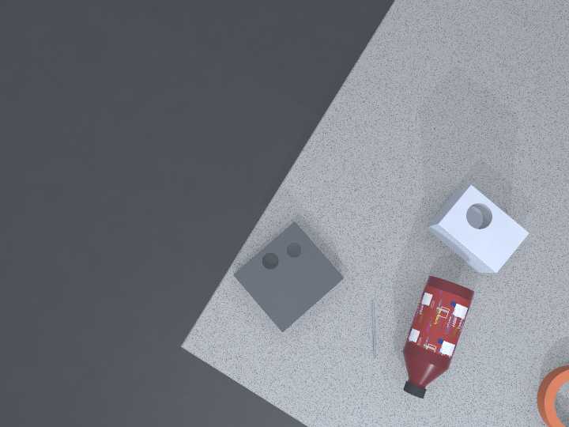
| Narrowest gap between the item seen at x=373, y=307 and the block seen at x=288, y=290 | 6 centimetres |
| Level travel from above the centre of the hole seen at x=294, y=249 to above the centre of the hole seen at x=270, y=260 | 4 centimetres |
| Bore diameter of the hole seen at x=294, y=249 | 2 centimetres |
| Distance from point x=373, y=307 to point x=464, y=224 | 18 centimetres |
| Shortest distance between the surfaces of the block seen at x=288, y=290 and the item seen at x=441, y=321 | 11 centimetres |
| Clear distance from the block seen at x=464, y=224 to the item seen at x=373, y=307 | 14 centimetres |
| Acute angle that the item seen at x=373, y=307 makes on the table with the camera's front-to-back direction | 2° |
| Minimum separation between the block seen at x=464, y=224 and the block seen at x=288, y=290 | 15 centimetres |
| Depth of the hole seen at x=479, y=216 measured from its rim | 4 centimetres |
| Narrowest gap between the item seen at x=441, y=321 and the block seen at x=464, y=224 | 3 centimetres |
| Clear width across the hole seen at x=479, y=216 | 4 centimetres |
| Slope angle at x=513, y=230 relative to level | 0° |
